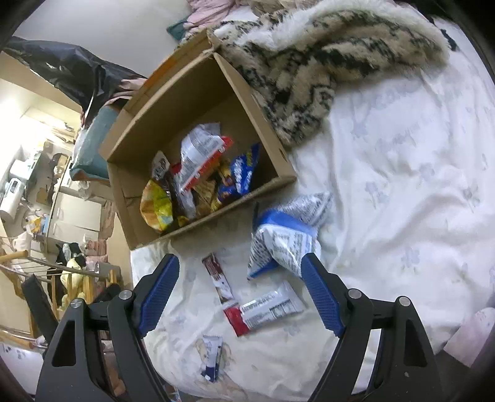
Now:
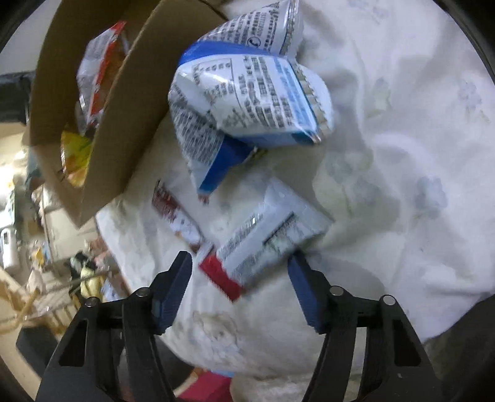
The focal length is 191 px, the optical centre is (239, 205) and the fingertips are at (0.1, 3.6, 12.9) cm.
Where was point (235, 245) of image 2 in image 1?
[253, 306]
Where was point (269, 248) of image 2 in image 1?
[272, 312]
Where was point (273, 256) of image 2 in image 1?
[272, 317]
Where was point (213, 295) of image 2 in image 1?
[223, 330]
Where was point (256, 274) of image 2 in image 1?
[260, 324]
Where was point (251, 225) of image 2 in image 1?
[267, 299]
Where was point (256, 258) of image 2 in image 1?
[263, 315]
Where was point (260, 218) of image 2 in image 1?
[273, 297]
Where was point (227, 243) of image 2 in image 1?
[249, 304]
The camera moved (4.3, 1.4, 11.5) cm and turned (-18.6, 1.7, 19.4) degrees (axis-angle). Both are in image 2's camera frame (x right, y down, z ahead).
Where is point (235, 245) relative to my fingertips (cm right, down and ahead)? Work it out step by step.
Match in image 1: (253, 306)
Lens distortion: too large to triangulate
Estimated depth ≈ 12.8 cm
Right of the camera = (x - centre x) * depth / focal length = (235 - 239) * 12.8 / 191 = -0.3 cm
Down from the camera = (y - centre y) * depth / focal length = (245 - 205) * 12.8 / 191 = 2.7 cm
From the fingertips = (right, down, depth) - fingertips = (-0.3, 2.7, 12.8) - (0.1, 3.6, 12.9) = (-0.4, -0.9, -0.1) cm
Between the fingers? yes
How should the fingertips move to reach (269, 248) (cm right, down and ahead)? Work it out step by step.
Match in image 1: (272, 312)
Lens distortion: too large to triangulate
Estimated depth ≈ 11.4 cm
Right of the camera = (x - centre x) * depth / focal length = (269 - 239) * 11.4 / 191 = 1.8 cm
Down from the camera = (y - centre y) * depth / focal length = (248 - 205) * 11.4 / 191 = 2.6 cm
From the fingertips = (right, down, depth) - fingertips = (1.8, 2.6, 11.4) - (0.1, 3.6, 12.9) = (1.7, -1.0, -1.5) cm
Between the fingers? maybe
